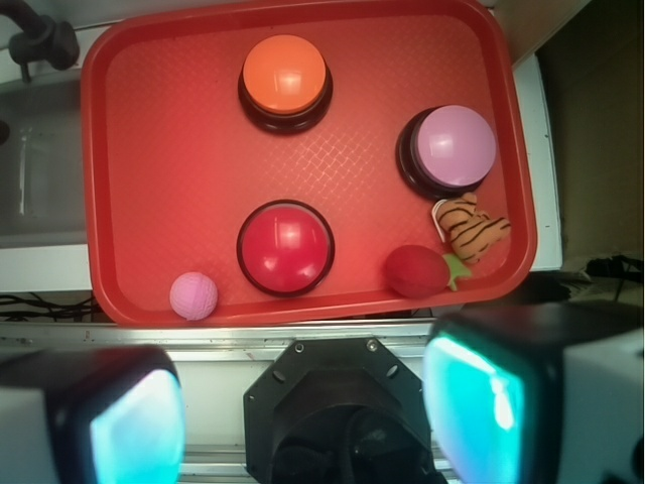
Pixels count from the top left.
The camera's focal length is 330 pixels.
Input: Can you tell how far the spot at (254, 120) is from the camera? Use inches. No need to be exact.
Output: The camera sees the spot at (254, 120) at a depth of 12in.
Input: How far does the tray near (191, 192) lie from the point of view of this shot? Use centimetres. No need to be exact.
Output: Relative to the camera, the tray near (191, 192) sits at a depth of 31cm.
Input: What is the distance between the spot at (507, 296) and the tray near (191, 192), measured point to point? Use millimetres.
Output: The distance from the spot at (507, 296) to the tray near (191, 192) is 318mm.
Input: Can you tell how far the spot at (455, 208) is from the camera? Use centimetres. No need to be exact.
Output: The spot at (455, 208) has a depth from the camera of 29cm.
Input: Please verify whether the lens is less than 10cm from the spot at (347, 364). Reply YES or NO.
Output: NO
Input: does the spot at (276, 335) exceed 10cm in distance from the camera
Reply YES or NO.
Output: YES
